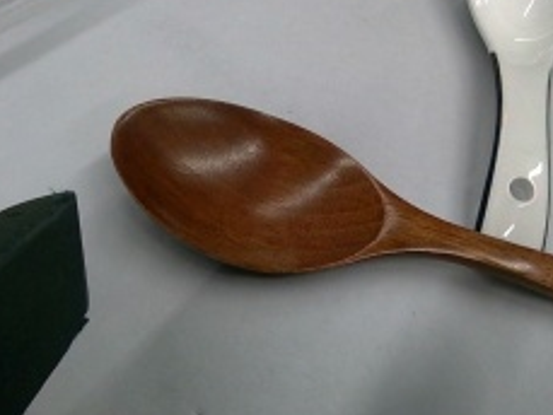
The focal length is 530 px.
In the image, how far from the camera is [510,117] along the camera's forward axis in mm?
142

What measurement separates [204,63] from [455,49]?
0.085 metres

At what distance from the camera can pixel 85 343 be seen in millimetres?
116

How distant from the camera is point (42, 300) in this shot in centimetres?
7.3

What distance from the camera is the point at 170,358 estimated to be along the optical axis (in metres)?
0.116

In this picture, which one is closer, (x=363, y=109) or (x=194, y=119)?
(x=194, y=119)

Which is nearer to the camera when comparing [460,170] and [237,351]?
[237,351]

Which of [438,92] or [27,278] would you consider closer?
[27,278]

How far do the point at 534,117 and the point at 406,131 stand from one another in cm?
3.5

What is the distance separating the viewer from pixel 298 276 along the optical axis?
0.418 feet

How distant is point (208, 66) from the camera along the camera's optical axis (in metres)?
0.160

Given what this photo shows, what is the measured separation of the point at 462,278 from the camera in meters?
0.130

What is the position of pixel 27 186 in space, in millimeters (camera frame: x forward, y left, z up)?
(134, 63, 5)

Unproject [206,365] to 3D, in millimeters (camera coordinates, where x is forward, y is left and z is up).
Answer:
(115, 15, -34)

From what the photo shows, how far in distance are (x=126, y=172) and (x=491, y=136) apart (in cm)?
10.6

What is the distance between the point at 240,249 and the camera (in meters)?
0.120

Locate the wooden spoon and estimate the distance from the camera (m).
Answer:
[264, 186], 0.129 m
